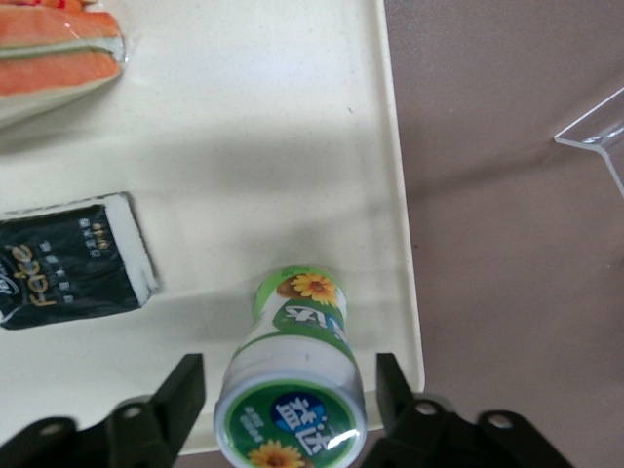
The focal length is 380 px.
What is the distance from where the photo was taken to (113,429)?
9.4 centimetres

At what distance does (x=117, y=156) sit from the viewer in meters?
0.179

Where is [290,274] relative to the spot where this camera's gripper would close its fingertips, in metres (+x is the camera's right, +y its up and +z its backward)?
(-0.004, 0.033, -0.037)

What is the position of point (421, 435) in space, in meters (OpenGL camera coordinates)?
(0.025, -0.048, -0.089)

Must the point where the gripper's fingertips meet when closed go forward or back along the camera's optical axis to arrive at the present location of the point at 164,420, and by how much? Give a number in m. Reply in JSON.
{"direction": "back", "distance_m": 0.047}

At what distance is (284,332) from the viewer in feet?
0.462

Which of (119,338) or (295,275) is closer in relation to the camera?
(295,275)

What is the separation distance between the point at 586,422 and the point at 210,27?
0.312 metres

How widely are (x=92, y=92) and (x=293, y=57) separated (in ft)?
0.306

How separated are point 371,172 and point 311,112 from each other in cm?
4.0

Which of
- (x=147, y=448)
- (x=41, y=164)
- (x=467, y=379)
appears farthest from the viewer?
(x=467, y=379)

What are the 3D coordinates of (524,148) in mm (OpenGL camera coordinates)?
(100, 41, -179)

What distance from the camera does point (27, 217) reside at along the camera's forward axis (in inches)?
6.45

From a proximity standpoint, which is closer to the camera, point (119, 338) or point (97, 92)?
point (97, 92)

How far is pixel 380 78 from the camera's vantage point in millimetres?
167

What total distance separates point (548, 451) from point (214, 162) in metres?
0.163

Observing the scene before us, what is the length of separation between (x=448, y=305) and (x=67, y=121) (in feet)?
0.704

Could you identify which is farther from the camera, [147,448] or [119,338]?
[119,338]

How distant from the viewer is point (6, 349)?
0.220 metres

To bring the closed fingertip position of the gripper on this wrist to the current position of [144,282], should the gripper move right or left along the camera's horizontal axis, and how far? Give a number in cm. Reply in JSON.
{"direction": "left", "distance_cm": 7.4}

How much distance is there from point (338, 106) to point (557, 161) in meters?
0.110

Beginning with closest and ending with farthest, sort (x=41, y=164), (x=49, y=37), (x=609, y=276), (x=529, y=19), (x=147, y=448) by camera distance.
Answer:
(x=147, y=448) < (x=49, y=37) < (x=529, y=19) < (x=41, y=164) < (x=609, y=276)

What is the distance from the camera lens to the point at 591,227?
19.2cm

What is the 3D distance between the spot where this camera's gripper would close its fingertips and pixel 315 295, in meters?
0.033

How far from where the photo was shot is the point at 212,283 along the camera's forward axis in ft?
0.665

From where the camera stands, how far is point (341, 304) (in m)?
0.191

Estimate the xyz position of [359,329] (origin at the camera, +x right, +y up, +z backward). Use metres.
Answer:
(0.024, -0.053, -0.212)
